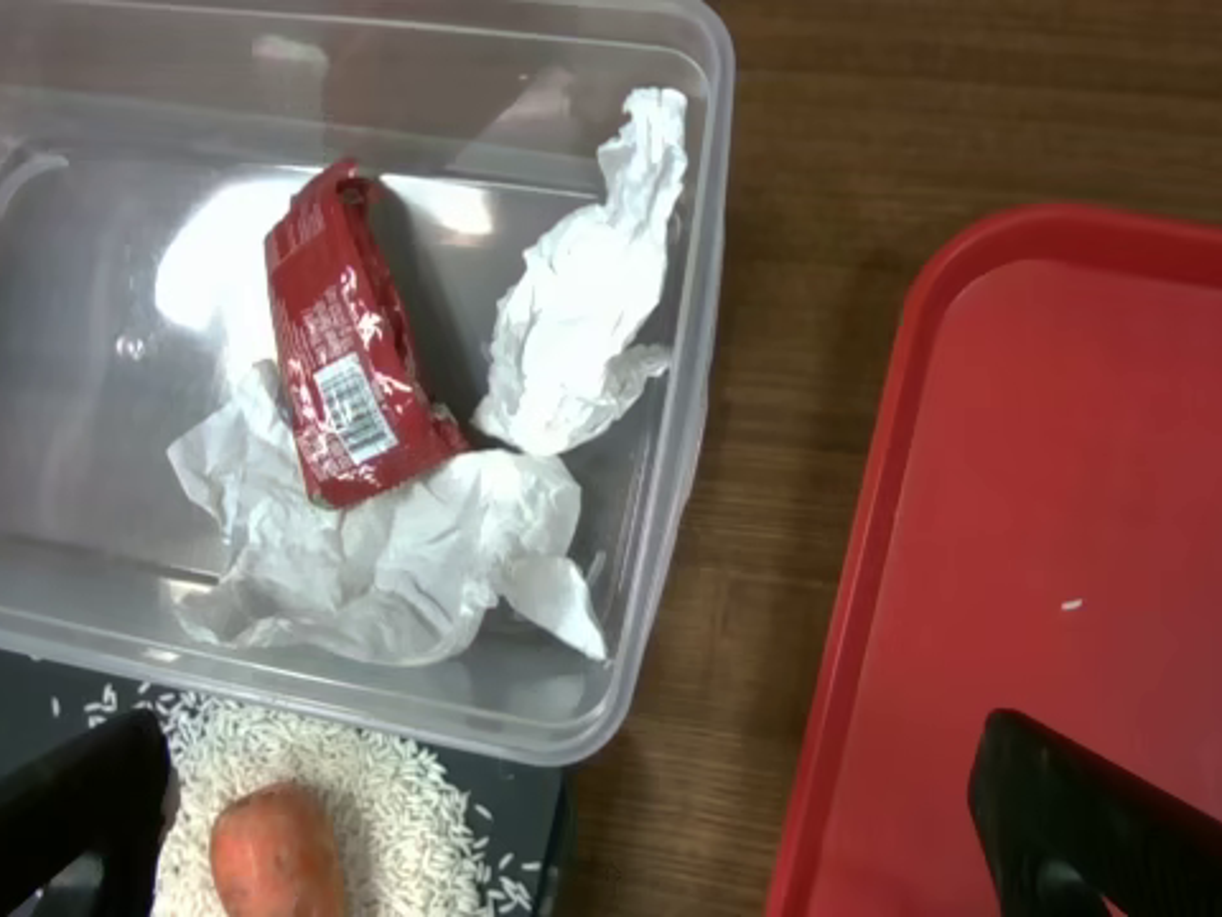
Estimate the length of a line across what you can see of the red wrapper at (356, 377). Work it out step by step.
Real span ≈ 10.6 cm
Edge pixels: (295, 196), (393, 485)
Span in the image = √((393 - 295)² + (485 - 196)²) = 305 px
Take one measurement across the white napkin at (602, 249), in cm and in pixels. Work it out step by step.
Real span ≈ 10.8 cm
Edge pixels: (558, 451), (638, 91)
Span in the image = √((638 - 558)² + (451 - 91)²) = 369 px
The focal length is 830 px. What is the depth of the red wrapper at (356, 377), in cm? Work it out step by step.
Distance = focal length · real span / span in the image = 830 · 10.6 / 305 = 28.8 cm
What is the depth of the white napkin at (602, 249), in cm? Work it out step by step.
Distance = focal length · real span / span in the image = 830 · 10.8 / 369 = 24.3 cm
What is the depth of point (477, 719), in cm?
20.0
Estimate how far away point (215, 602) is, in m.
0.240
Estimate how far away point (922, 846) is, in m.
0.260
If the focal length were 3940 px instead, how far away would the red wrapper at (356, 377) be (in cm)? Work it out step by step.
Distance = focal length · real span / span in the image = 3940 · 10.6 / 305 = 136.9 cm
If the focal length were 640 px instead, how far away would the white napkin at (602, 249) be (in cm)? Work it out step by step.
Distance = focal length · real span / span in the image = 640 · 10.8 / 369 = 18.7 cm
